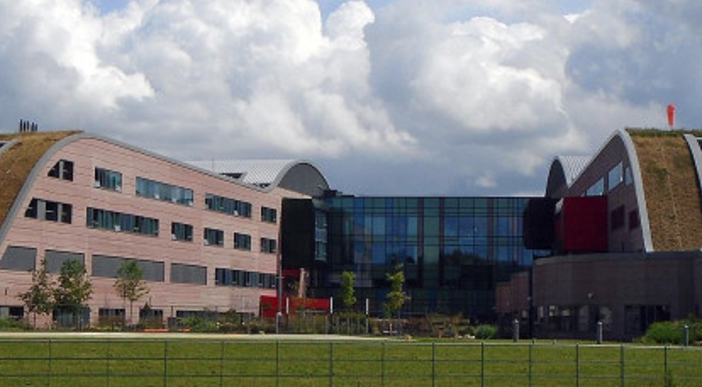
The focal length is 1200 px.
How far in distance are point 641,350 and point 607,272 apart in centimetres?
3270

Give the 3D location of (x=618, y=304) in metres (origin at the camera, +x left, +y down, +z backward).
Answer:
(-16.54, 6.88, -74.41)

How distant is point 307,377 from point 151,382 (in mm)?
4355

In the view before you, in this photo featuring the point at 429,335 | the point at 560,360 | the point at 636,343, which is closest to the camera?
the point at 560,360

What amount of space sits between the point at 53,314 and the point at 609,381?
53502 millimetres

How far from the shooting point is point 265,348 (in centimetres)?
4483

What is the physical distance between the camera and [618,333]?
241ft

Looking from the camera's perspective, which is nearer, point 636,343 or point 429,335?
point 636,343

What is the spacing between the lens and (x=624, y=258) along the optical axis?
74502 millimetres

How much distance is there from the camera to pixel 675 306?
7162 cm

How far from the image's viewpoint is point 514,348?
4176cm

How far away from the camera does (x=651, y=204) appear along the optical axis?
7968 cm

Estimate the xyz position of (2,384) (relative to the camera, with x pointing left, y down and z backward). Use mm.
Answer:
(9250, 5064, -32174)

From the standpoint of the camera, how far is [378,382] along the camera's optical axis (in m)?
33.1

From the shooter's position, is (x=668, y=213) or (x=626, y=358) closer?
(x=626, y=358)

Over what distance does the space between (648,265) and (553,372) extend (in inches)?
1572

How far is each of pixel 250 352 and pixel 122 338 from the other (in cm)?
1288

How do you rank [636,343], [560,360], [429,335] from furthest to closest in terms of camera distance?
[429,335]
[636,343]
[560,360]

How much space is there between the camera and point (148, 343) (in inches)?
1918

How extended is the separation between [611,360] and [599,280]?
125 feet

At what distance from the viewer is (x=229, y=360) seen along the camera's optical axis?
36799 mm

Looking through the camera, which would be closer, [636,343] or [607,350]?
[607,350]

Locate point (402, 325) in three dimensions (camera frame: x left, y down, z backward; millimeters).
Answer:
(-3413, 8659, -79431)
